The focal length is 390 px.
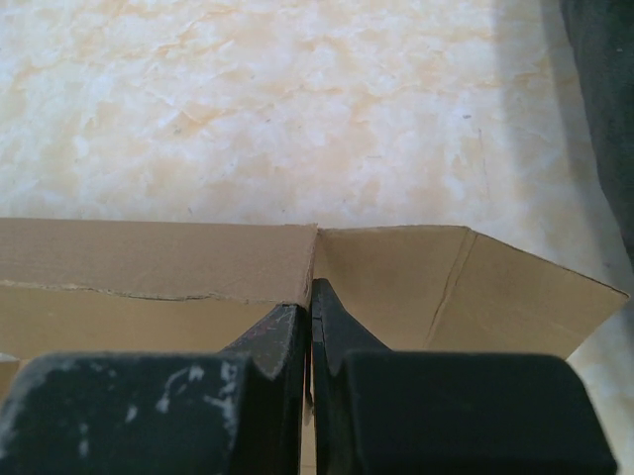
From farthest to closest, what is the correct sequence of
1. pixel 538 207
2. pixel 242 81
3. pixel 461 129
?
pixel 242 81 > pixel 461 129 > pixel 538 207

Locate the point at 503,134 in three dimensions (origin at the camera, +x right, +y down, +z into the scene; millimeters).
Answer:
(165, -94, 340)

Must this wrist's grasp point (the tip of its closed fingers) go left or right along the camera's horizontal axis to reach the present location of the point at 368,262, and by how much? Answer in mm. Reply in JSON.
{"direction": "right", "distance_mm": 29}

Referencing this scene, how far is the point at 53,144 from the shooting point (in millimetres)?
372

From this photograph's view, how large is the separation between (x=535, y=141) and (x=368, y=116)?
0.148 meters

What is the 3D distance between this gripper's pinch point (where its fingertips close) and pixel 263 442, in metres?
0.103

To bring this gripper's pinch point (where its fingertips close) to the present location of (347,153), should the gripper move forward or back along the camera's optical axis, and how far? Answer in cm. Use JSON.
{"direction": "forward", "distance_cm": 19.7}

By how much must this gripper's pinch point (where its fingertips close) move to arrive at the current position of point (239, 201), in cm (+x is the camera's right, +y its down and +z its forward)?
(-6.5, -5.5, 19.4)

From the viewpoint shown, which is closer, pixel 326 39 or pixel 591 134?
pixel 591 134

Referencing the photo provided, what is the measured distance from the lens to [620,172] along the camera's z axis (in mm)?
238

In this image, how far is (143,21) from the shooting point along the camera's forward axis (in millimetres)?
402

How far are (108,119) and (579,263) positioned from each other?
1.445ft

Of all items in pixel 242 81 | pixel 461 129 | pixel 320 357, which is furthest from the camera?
pixel 242 81

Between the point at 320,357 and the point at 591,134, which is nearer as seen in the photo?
the point at 320,357

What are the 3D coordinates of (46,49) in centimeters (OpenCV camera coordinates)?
(-28.4, -20.0, 40.2)

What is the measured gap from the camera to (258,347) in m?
0.083

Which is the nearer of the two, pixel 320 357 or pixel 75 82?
pixel 320 357

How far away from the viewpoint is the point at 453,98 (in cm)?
35.3

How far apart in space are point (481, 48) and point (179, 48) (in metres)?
0.296

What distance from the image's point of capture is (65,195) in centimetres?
35.7

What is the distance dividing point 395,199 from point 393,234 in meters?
0.154

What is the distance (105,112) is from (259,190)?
17.9 centimetres

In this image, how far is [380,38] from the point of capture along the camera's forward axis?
37.5 cm

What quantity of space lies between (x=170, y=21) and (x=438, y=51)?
0.897ft

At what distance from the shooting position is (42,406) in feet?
0.101

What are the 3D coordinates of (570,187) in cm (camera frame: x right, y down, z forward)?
(21.3, -4.5, 32.4)

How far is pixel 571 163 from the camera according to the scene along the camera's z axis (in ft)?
1.080
